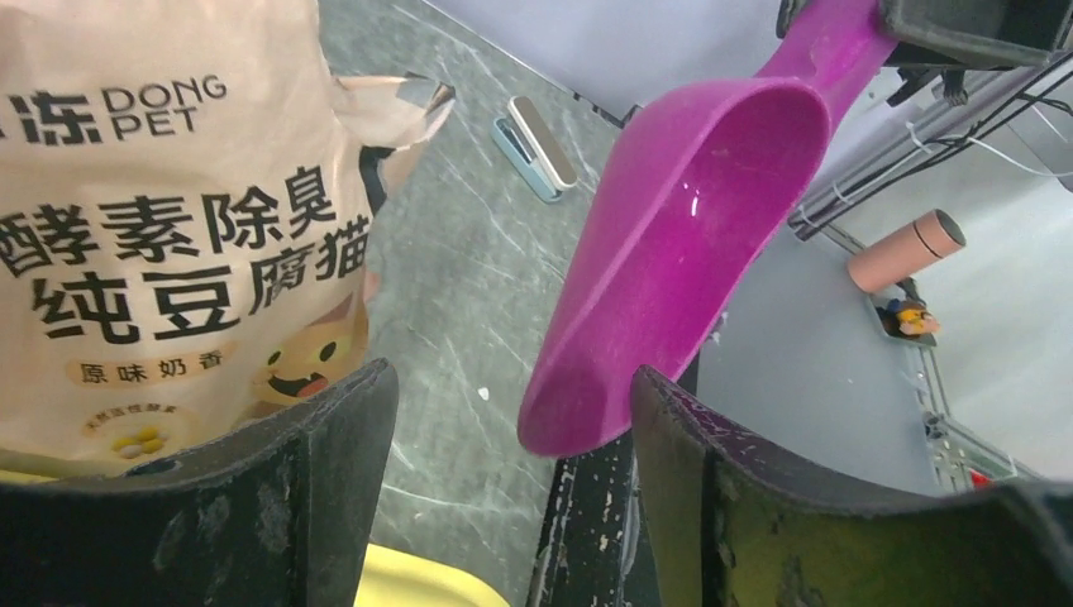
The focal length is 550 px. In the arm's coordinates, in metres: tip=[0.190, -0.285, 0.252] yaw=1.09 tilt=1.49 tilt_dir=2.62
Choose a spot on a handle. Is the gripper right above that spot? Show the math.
Handle: pixel (837, 47)
Spot straight below the gripper: (512, 370)
Offset right in the picture ≈ 0.053 m
Offset up in the picture ≈ 0.071 m
Picture right, in the arm's axes = (cos(yaw), sin(yaw)) = (cos(1.09), sin(1.09)) = (0.462, 0.887)
Picture up, in the arm's axes = (-sin(yaw), cos(yaw)) = (-0.887, 0.462)
Move = offset right * picture right + offset up * picture up = 0.053 * (0.462, 0.887) + 0.071 * (-0.887, 0.462) = (-0.038, 0.080) m
New position = tip + move = (0.190, -0.285) + (-0.038, 0.080) = (0.152, -0.205) m
Distance to move = sqrt((-0.038)^2 + 0.080^2) = 0.089 m
Lined up (within 0.02 m)? 0.089 >= 0.02, so no
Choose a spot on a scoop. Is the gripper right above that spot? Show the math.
Scoop: pixel (716, 154)
Spot straight below the gripper: (512, 370)
Offset right in the picture ≈ 0.041 m
Offset up in the picture ≈ 0.059 m
Picture right, in the arm's axes = (cos(yaw), sin(yaw)) = (cos(1.09), sin(1.09)) = (0.462, 0.887)
Picture up, in the arm's axes = (-sin(yaw), cos(yaw)) = (-0.887, 0.462)
Move = offset right * picture right + offset up * picture up = 0.041 * (0.462, 0.887) + 0.059 * (-0.887, 0.462) = (-0.033, 0.064) m
New position = tip + move = (0.190, -0.285) + (-0.033, 0.064) = (0.157, -0.221) m
Distance to move = sqrt((-0.033)^2 + 0.064^2) = 0.072 m
Lined up (within 0.02 m)? 0.072 >= 0.02, so no
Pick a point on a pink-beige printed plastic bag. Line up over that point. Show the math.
Pink-beige printed plastic bag: pixel (206, 163)
Spot straight below the gripper: (512, 370)
Offset right in the picture ≈ -0.094 m
Offset up in the picture ≈ 0.056 m
Picture right, in the arm's axes = (cos(yaw), sin(yaw)) = (cos(1.09), sin(1.09)) = (0.462, 0.887)
Picture up, in the arm's axes = (-sin(yaw), cos(yaw)) = (-0.887, 0.462)
Move = offset right * picture right + offset up * picture up = -0.094 * (0.462, 0.887) + 0.056 * (-0.887, 0.462) = (-0.093, -0.058) m
New position = tip + move = (0.190, -0.285) + (-0.093, -0.058) = (0.097, -0.343) m
Distance to move = sqrt((-0.093)^2 + (-0.058)^2) = 0.110 m
Lined up already (within 0.02 m)? 0.110 >= 0.02, so no
